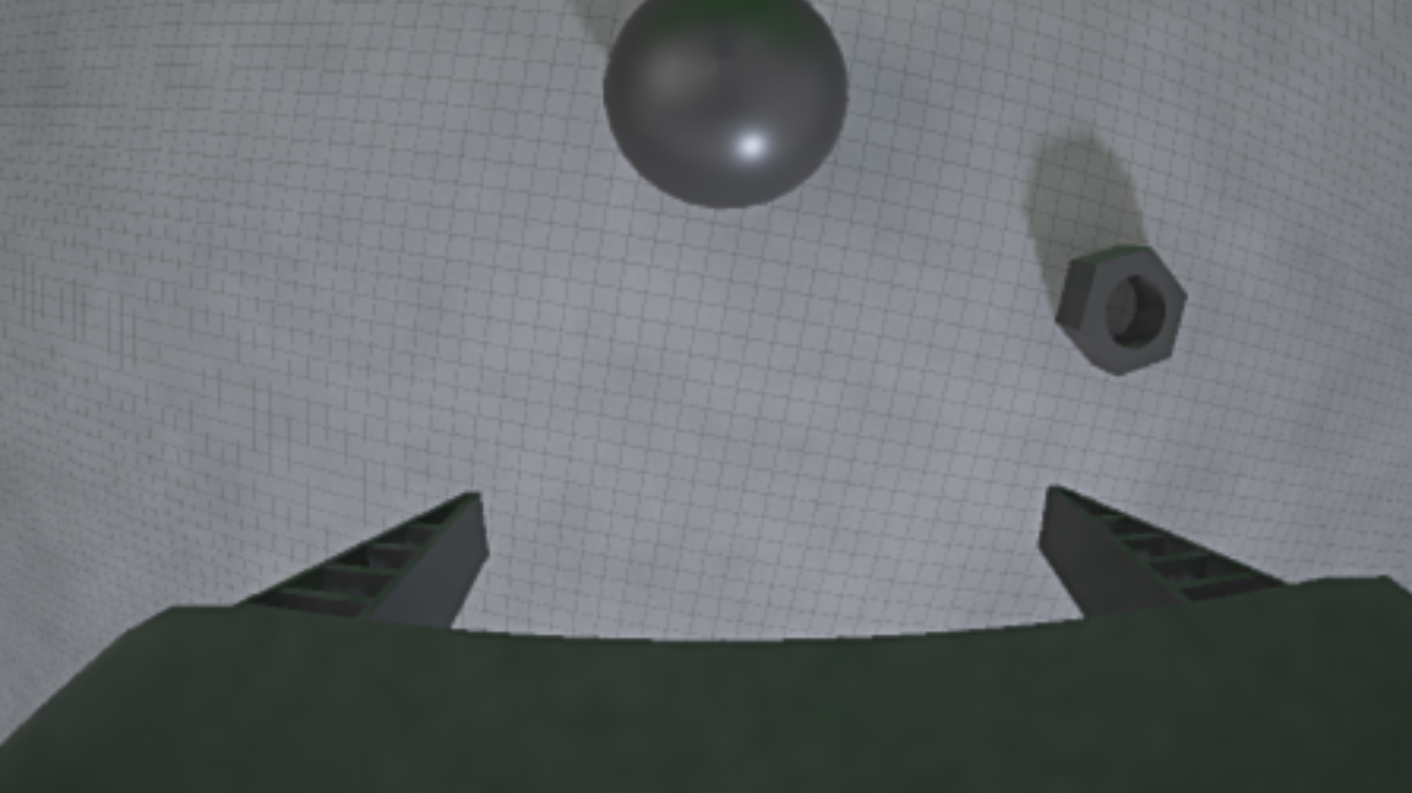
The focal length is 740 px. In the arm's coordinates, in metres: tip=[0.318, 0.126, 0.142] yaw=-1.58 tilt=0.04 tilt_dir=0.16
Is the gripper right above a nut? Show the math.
Nut: at (1148, 314)
Where the gripper would land: (750, 368)
Error right in the picture ~ 0.138 m
Error up in the picture ~ 0.020 m
Picture right, in the arm's axes = (cos(yaw), sin(yaw)) = (cos(-1.58), sin(-1.58)) = (-0.009, -1.000)
Picture up, in the arm's axes = (-sin(yaw), cos(yaw)) = (1.000, -0.009)
Move = error right * picture right + error up * picture up = 0.138 * (-0.009, -1.000) + 0.020 * (1.000, -0.009) = (0.019, -0.138) m
Goal = tip + move = (0.318, 0.126) + (0.019, -0.138) = (0.337, -0.012) m
Length of the move = sqrt(0.019**2 + (-0.138)**2) = 0.139 m
Lined up (within 0.02 m)? 0.139 >= 0.02, so no
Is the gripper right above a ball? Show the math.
Ball: at (724, 90)
Where the gripper would land: (750, 368)
Error right in the picture ~ -0.008 m
Error up in the picture ~ 0.079 m
Picture right, in the arm's axes = (cos(yaw), sin(yaw)) = (cos(-1.58), sin(-1.58)) = (-0.009, -1.000)
Picture up, in the arm's axes = (-sin(yaw), cos(yaw)) = (1.000, -0.009)
Move = error right * picture right + error up * picture up = -0.008 * (-0.009, -1.000) + 0.079 * (1.000, -0.009) = (0.079, 0.007) m
Goal = tip + move = (0.318, 0.126) + (0.079, 0.007) = (0.397, 0.133) m
Length of the move = sqrt(0.079**2 + 0.007**2) = 0.079 m
Lined up (within 0.02 m)? 0.079 >= 0.02, so no
